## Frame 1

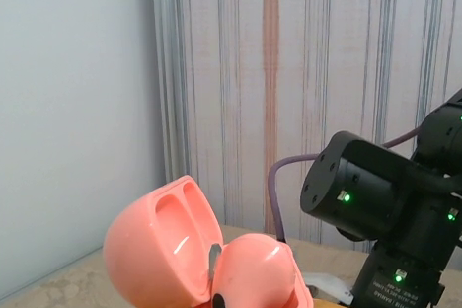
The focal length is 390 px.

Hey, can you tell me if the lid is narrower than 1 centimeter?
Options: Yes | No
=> No
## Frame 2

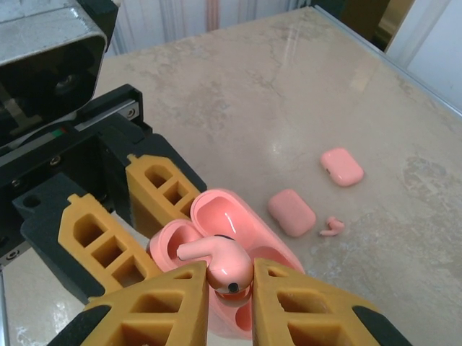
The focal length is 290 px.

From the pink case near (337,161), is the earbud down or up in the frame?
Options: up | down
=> down
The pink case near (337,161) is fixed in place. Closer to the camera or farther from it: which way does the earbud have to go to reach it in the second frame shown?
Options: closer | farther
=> farther
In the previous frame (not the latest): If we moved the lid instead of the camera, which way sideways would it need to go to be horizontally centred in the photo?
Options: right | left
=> right
